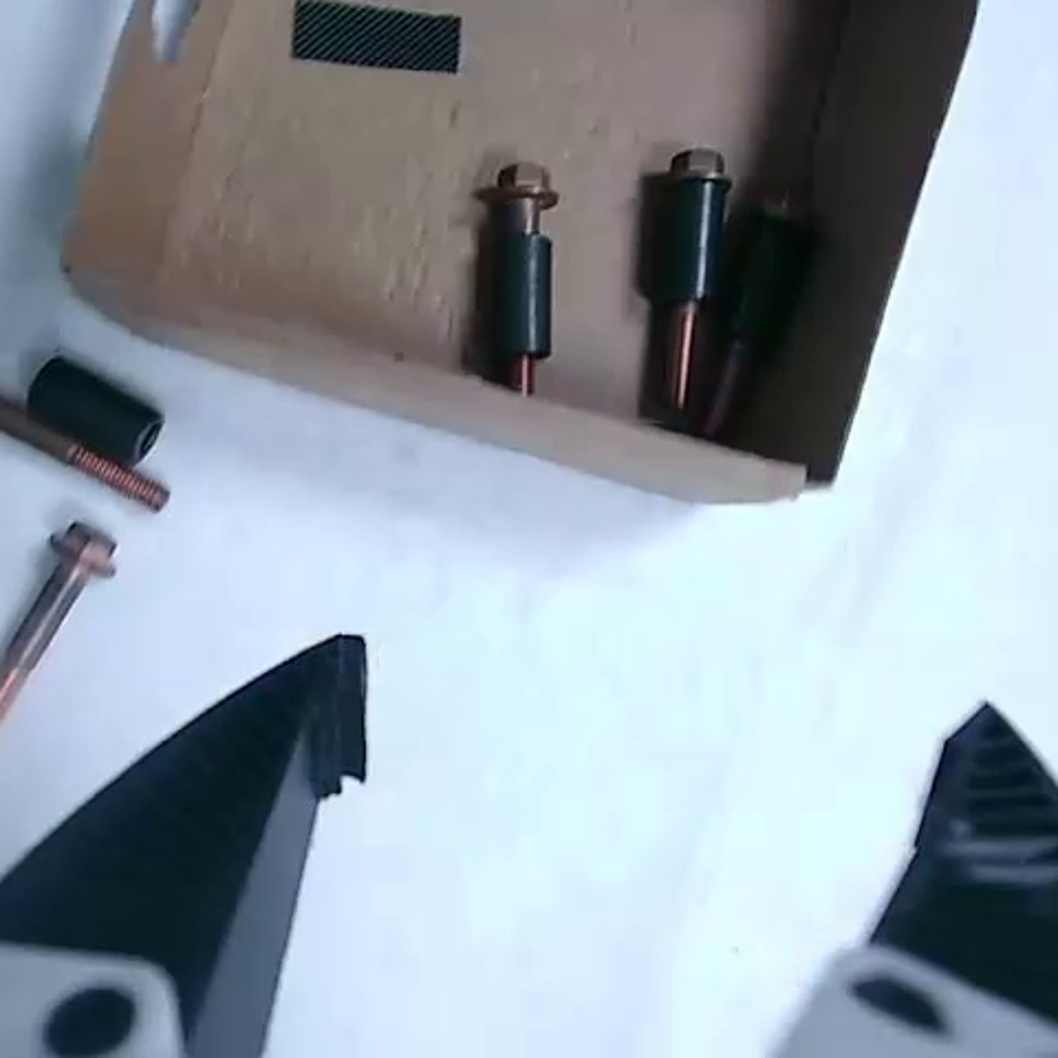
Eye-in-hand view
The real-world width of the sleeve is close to 0.8 inches.
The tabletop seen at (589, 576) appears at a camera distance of 11.8 inches.
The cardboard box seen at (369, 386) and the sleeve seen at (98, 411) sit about 3.0 inches from each other.
